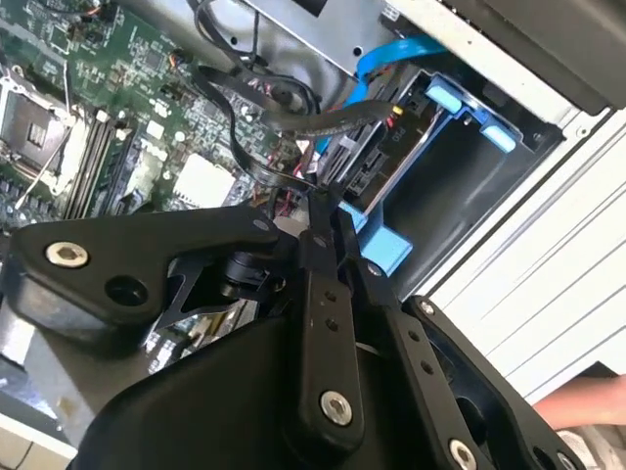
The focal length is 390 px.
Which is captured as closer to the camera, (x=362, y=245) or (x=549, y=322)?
(x=362, y=245)

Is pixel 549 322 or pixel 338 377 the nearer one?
pixel 338 377

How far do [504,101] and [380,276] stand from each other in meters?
0.105

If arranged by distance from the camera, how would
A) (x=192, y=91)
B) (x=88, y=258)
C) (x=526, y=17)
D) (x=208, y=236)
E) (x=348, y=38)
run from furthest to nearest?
(x=192, y=91) > (x=348, y=38) > (x=526, y=17) > (x=208, y=236) > (x=88, y=258)

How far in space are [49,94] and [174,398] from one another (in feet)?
1.209

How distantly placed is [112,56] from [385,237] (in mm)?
277

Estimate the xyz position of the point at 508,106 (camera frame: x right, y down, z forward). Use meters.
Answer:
(0.088, -0.057, 0.171)

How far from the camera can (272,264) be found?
0.359 ft

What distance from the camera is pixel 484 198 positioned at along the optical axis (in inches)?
8.07

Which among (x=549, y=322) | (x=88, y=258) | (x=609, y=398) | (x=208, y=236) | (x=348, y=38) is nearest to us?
(x=88, y=258)

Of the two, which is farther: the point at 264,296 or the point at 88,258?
the point at 264,296

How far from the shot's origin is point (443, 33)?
151 millimetres

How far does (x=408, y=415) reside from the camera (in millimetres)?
75

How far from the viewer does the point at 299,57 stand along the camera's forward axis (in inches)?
12.17

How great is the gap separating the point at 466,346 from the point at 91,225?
0.097m

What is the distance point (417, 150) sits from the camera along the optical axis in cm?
19.4

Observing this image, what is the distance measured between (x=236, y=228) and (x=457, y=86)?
4.98 inches

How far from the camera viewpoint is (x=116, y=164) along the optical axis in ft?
1.150

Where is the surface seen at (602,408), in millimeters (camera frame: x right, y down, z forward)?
(425, 257, 562)

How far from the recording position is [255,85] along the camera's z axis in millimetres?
311

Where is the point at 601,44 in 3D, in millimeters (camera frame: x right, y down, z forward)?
(110, -72, 146)

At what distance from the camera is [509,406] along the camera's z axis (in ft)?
0.289

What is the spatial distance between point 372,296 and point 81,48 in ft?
1.123
